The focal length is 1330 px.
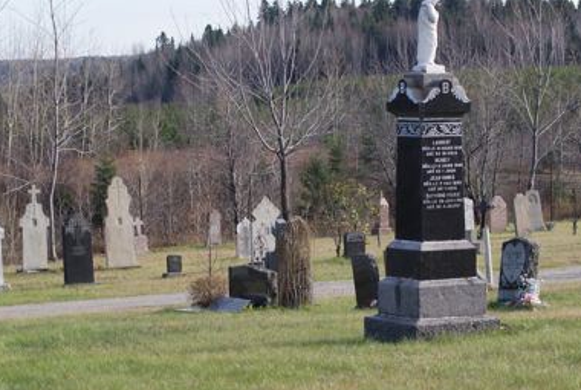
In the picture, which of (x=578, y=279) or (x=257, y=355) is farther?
(x=578, y=279)

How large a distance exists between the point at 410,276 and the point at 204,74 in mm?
49208

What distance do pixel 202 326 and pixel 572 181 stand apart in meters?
49.3

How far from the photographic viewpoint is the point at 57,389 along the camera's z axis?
12359mm

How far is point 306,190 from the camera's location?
166ft

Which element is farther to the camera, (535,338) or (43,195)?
(43,195)

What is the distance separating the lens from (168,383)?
40.1 feet

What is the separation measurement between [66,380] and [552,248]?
78.7 feet

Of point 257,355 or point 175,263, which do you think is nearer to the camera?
point 257,355

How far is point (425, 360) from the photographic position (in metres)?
12.9

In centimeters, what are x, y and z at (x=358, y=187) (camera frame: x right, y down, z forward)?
(192, -22, 3741)

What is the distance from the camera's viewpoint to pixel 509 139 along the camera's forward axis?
205 ft

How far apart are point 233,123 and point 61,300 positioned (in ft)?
81.5

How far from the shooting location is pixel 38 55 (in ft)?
174

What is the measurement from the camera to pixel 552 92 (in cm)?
6005

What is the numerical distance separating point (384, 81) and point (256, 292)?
153ft

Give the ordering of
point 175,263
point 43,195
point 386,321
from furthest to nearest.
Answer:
1. point 43,195
2. point 175,263
3. point 386,321

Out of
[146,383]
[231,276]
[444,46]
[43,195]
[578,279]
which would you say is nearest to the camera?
[146,383]

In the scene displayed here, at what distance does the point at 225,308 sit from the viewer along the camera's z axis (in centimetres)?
2044

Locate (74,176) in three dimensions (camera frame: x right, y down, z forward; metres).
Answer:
(-8.97, -0.76, 55.39)

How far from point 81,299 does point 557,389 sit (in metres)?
16.3

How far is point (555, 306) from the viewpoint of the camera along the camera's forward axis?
755 inches

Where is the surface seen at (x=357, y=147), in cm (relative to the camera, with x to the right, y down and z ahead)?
(331, -236, 6606)
